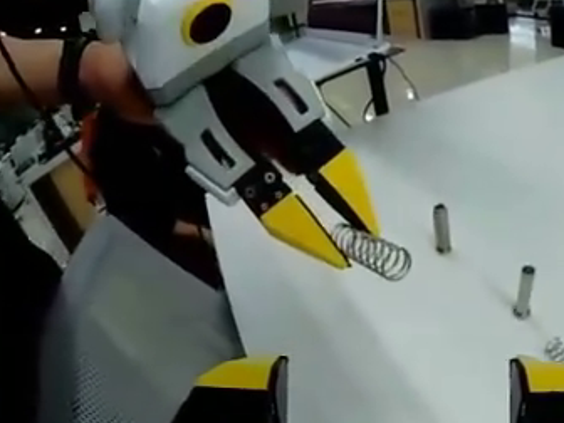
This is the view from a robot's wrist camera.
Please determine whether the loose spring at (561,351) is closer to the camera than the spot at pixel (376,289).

yes

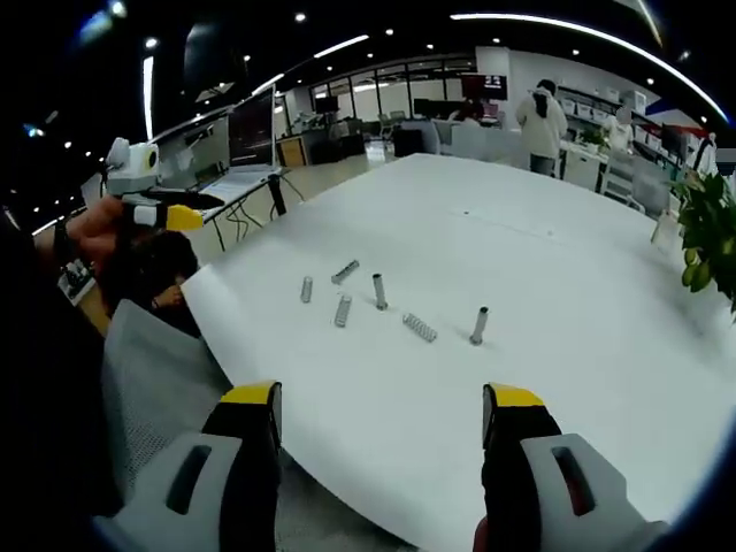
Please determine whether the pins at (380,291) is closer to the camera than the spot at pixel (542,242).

yes

